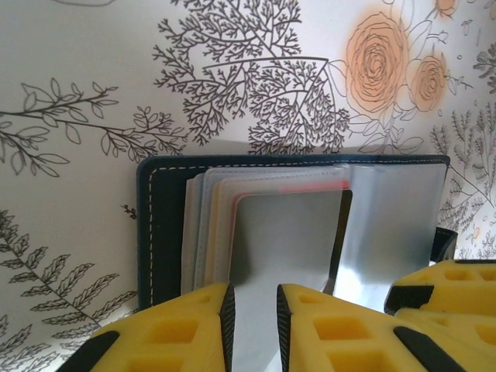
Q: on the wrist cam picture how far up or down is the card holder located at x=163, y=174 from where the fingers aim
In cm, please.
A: 3.7 centimeters up
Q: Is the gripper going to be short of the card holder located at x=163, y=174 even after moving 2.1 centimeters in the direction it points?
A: No
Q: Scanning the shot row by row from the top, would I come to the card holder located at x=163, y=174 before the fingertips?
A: Yes
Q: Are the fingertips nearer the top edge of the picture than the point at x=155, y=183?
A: No
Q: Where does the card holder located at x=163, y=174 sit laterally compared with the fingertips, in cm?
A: 2.7 centimeters left
